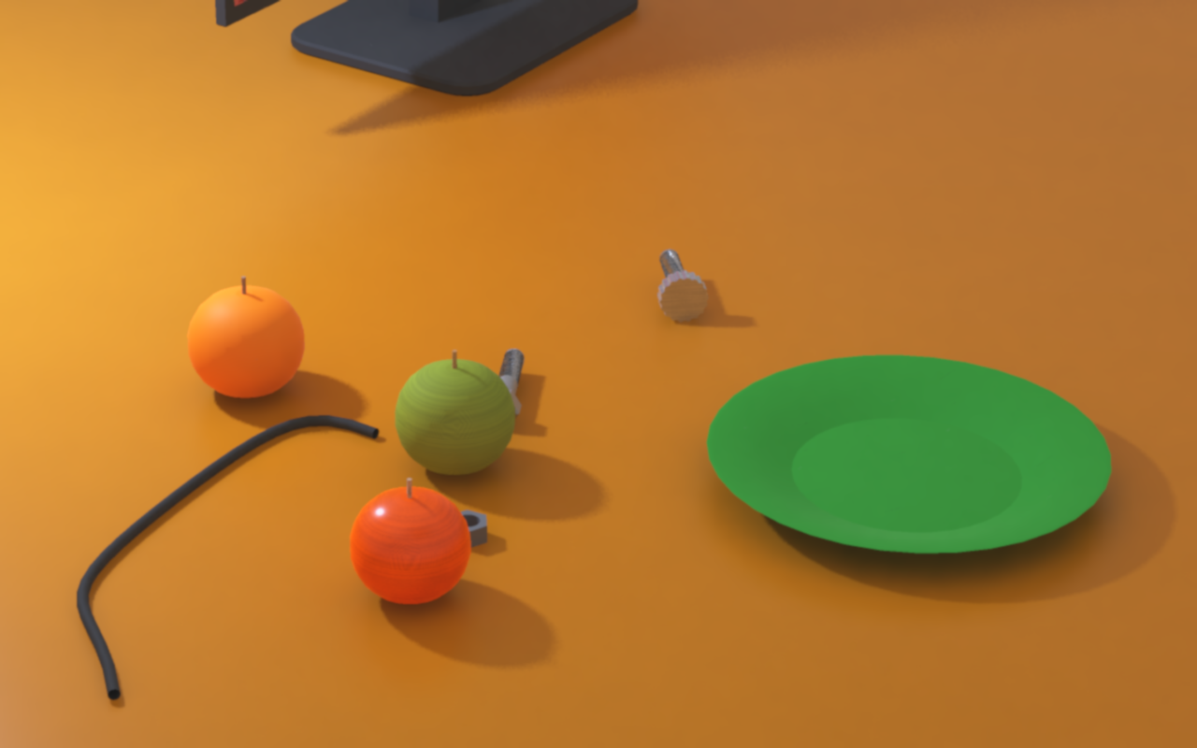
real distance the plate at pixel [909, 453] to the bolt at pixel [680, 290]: 0.2 meters
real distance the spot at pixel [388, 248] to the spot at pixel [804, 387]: 0.3 meters
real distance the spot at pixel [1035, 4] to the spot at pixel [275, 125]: 0.6 meters
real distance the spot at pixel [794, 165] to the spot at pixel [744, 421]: 0.4 meters
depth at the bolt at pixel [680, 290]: 1.9 meters
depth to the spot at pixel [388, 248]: 2.0 meters
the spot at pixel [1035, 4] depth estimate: 2.3 meters
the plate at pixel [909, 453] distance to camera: 1.7 meters
